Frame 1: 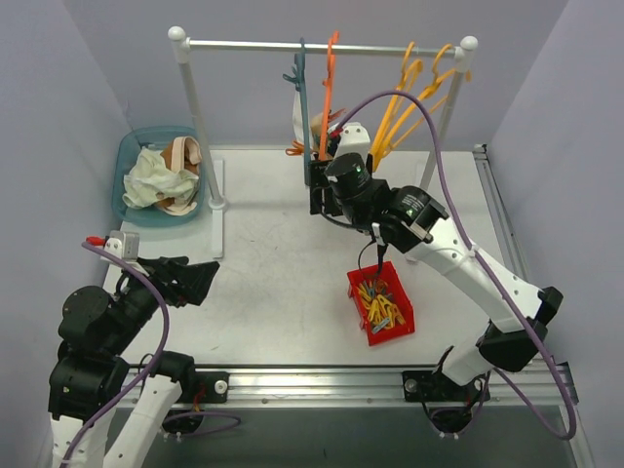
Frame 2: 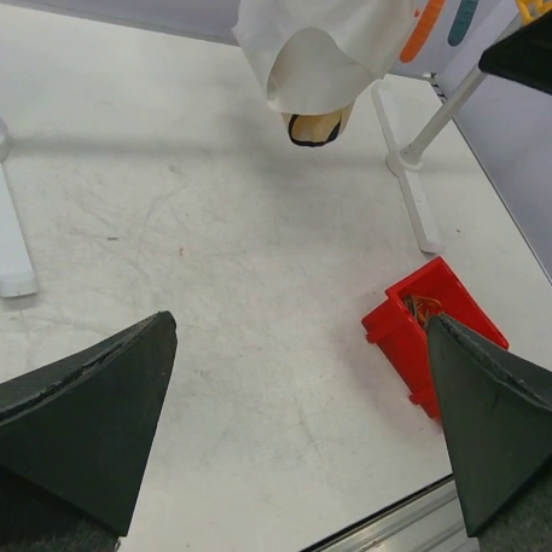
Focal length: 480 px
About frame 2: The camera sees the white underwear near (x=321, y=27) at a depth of 41.3 cm.
